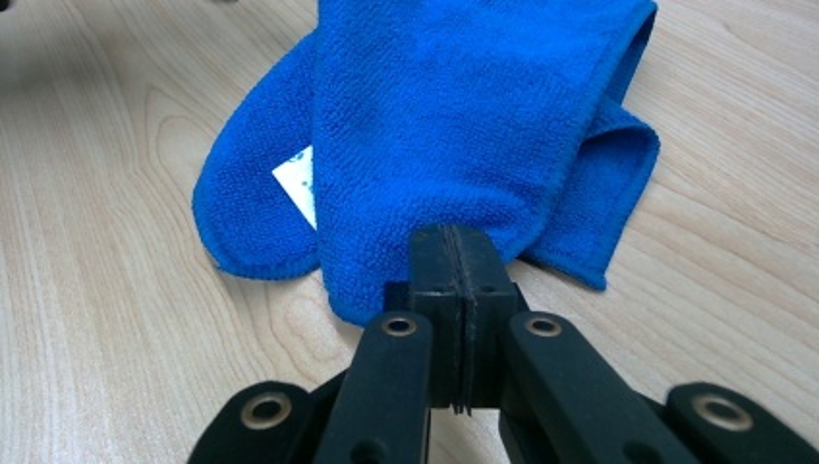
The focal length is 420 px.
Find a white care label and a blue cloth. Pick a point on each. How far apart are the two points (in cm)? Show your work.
White care label: pixel (294, 171), depth ≈ 15.0 cm
Blue cloth: pixel (451, 99), depth ≈ 14.2 cm
Offset in the image plane ≈ 6.0 cm
Depth offset = 15.0 - 14.2 = 0.8 cm
Distance = √(offset in the image plane² + depth offset²) = √(6.0² + 0.8²) = 6.1 cm
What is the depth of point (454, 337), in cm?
8.0
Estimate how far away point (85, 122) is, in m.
0.197
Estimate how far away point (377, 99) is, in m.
0.139
